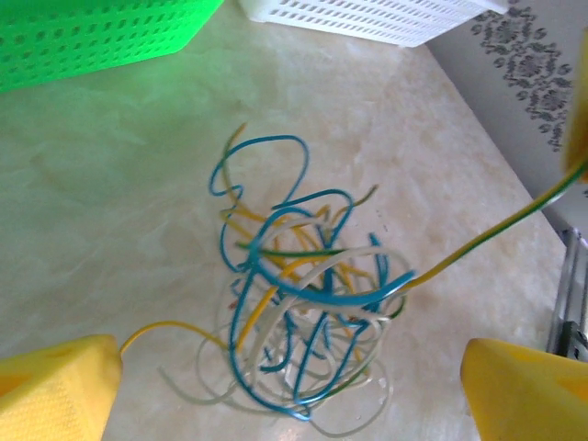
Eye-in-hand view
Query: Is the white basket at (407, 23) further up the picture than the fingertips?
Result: Yes
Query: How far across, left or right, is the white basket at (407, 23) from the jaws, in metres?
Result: 0.123 m to the right
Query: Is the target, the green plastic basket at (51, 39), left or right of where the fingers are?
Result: Left
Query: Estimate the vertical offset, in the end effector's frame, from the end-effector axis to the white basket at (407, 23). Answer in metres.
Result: 0.096 m up
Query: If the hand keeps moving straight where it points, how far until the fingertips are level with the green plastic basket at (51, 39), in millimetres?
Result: 91 mm
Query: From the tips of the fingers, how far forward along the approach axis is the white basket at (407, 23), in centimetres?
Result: 36.4 cm
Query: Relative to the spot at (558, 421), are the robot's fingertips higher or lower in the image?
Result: Higher
